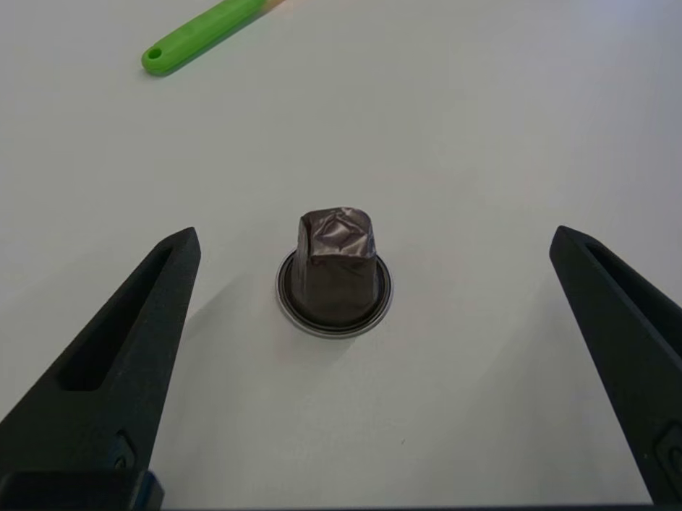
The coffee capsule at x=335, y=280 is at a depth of 129 mm.
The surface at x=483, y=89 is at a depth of 214 mm.
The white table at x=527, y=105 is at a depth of 207 mm.
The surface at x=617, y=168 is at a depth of 184 mm.
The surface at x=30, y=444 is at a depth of 65 mm.
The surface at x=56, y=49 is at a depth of 228 mm.
